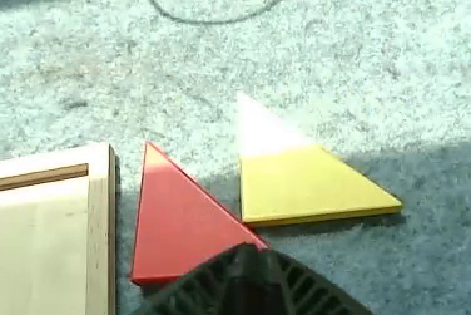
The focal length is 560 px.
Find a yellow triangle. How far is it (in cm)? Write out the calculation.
Pixel: (296, 183)
Opposite edges: (269, 225), (321, 148)
Apparent size = sqrt((321 - 269)^2 + (225 - 148)^2) = 93 px
Physical size: about 4.1 cm
Distance from the camera = focal length * physical size / apparent size = 560 * 4.1 / 93 = 24.7 cm
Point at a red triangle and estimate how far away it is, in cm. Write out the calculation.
Pixel: (184, 227)
Opposite edges: (132, 279), (207, 193)
Apparent size = sqrt((207 - 132)^2 + (279 - 193)^2) = 114 px
Physical size: about 4.6 cm
Distance from the camera = focal length * physical size / apparent size = 560 * 4.6 / 114 = 22.6 cm
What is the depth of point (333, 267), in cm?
22.9
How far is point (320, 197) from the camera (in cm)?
23.6
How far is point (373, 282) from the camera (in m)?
0.225
